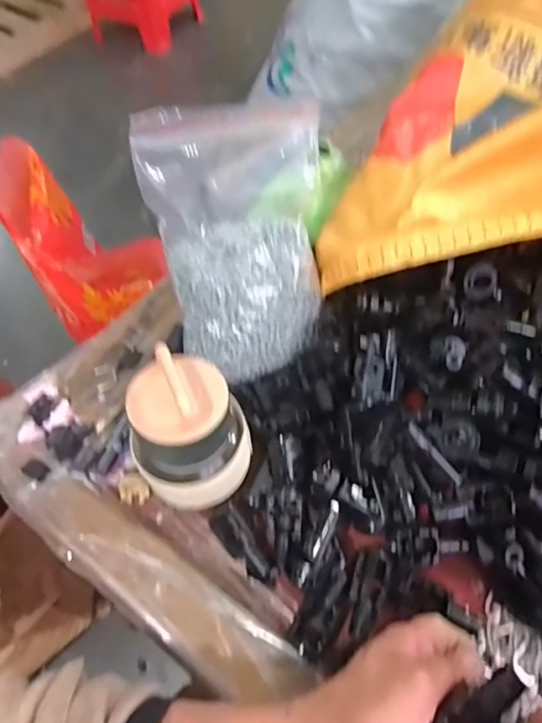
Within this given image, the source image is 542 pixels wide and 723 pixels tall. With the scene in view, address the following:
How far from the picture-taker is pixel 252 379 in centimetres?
38.9

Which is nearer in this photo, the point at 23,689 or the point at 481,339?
the point at 23,689

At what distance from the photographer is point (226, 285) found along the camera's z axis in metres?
0.354

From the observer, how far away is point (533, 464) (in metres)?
0.323

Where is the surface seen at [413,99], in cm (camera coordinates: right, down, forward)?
(14.1, -26.0, 47.7)

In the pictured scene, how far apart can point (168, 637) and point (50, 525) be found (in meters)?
0.117

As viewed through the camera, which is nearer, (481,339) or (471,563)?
(471,563)

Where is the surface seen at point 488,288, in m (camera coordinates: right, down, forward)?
(0.178, -0.059, 0.394)

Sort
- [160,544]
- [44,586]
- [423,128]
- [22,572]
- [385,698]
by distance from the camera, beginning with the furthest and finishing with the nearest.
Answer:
[44,586] > [22,572] > [423,128] > [160,544] > [385,698]

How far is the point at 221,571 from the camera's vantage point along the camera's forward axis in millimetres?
338

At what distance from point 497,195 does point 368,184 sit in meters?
0.119

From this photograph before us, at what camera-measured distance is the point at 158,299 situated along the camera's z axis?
0.434m

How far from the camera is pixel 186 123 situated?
12.84 inches

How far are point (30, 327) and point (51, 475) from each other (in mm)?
1394

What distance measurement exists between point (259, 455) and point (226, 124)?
242 mm

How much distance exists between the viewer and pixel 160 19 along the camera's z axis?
2.014 meters

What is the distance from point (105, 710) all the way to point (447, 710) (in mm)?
156

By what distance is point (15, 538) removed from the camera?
0.602 m

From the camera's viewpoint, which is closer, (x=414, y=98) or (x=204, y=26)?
(x=414, y=98)

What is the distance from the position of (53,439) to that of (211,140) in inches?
10.00

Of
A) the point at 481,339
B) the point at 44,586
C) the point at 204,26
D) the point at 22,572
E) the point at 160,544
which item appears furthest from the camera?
the point at 204,26

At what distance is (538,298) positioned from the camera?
406mm

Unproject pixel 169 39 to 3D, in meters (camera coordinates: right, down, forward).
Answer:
(-0.446, -1.409, 2.107)
